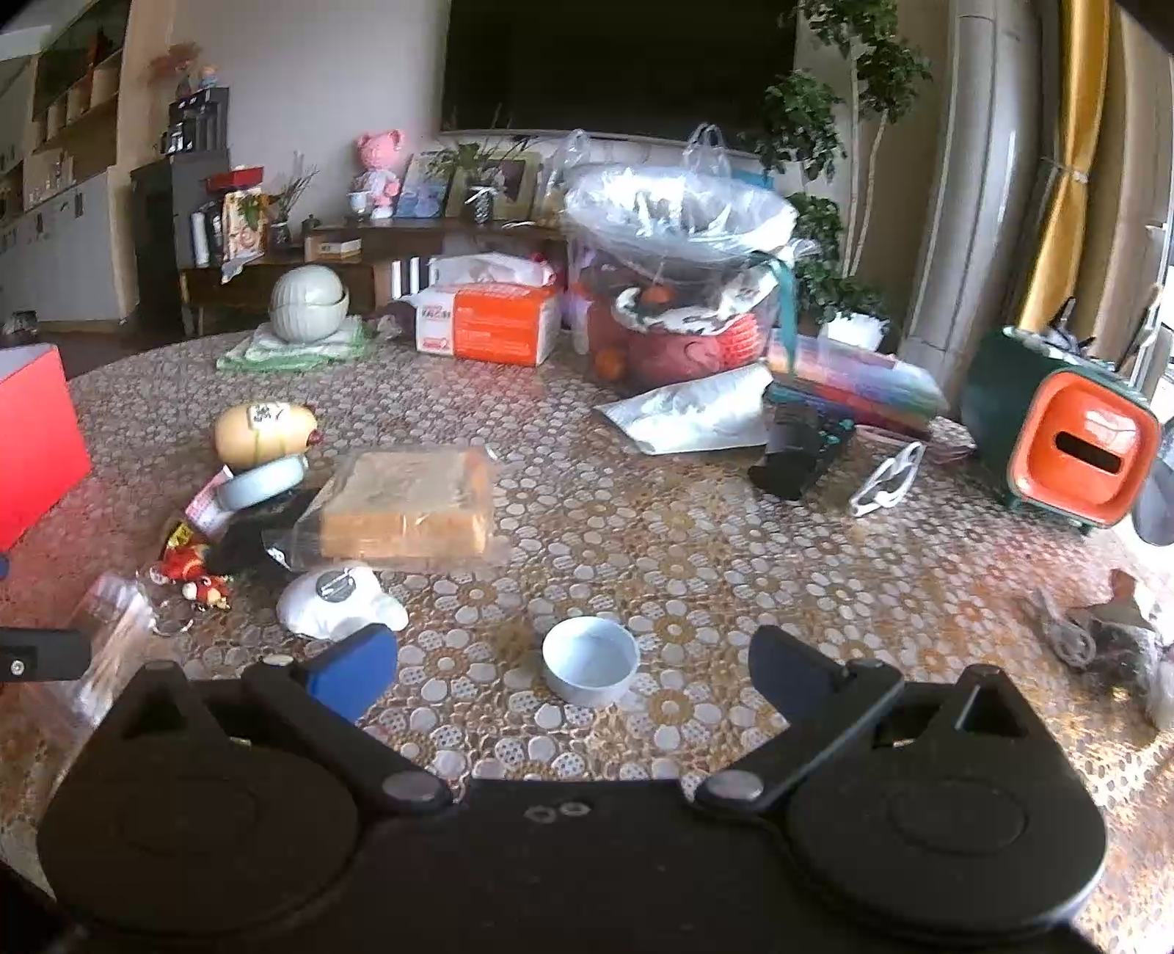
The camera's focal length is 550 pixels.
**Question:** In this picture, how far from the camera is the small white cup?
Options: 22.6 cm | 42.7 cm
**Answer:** 22.6 cm

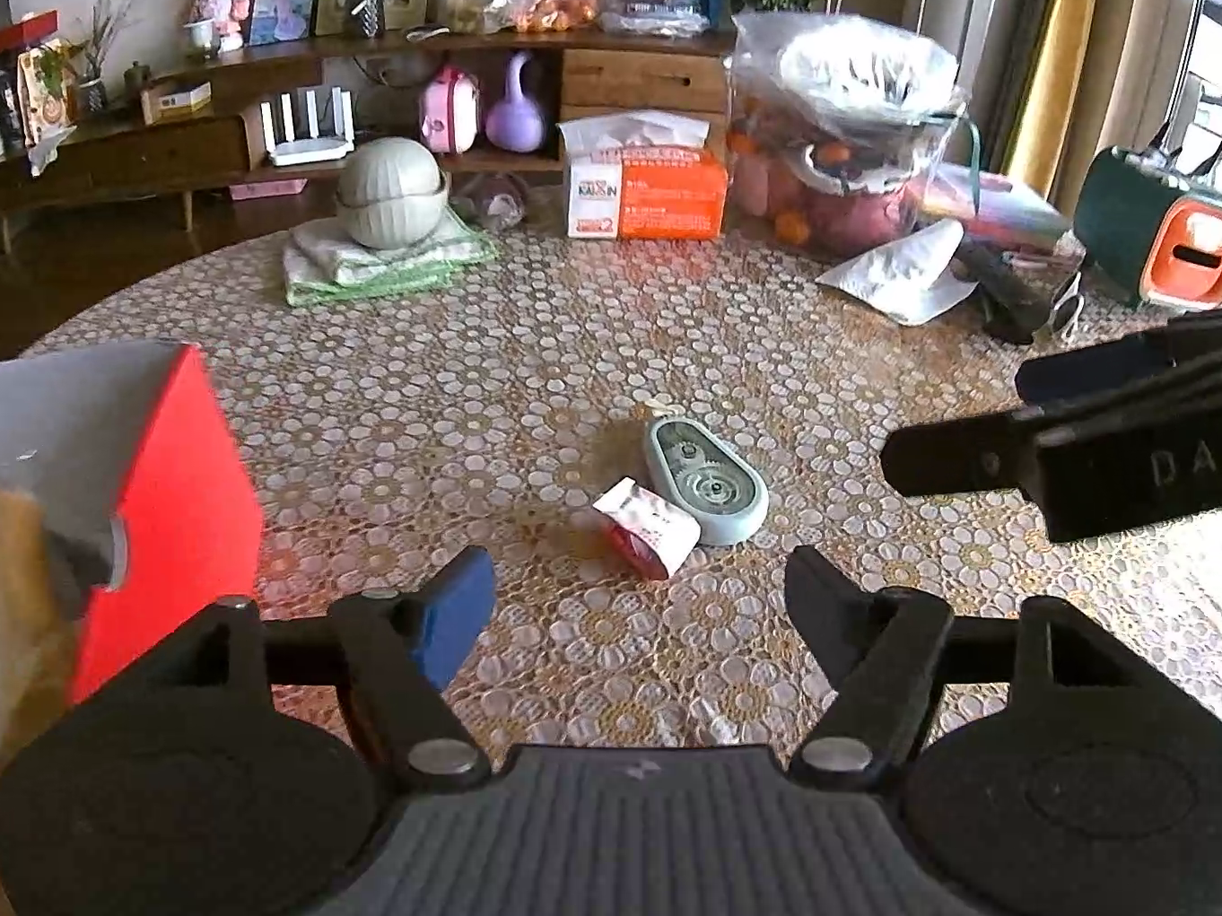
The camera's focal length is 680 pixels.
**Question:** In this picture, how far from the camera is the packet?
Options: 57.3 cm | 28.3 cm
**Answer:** 28.3 cm

